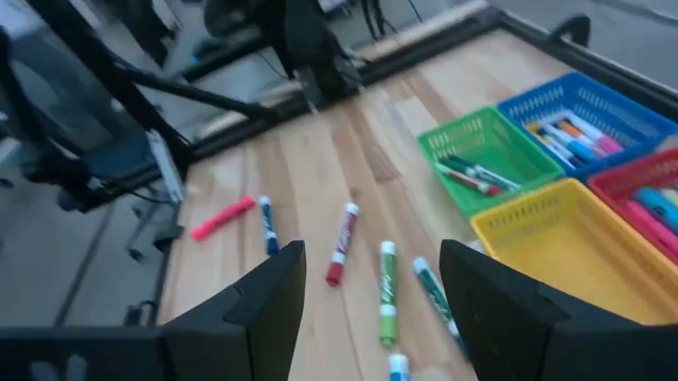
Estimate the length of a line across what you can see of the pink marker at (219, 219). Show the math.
Physical size: about 11.7 cm
Opposite edges: (193, 236), (253, 198)
Apparent size = sqrt((253 - 193)^2 + (236 - 198)^2) = 71 px
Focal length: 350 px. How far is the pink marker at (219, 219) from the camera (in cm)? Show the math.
Depth = focal length * physical size / apparent size = 350 * 11.7 / 71 = 57.7 cm
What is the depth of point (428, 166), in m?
0.503
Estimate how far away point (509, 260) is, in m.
0.364
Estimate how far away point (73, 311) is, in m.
1.869
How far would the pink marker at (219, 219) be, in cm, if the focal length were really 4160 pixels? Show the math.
Depth = focal length * physical size / apparent size = 4160 * 11.7 / 71 = 685.5 cm
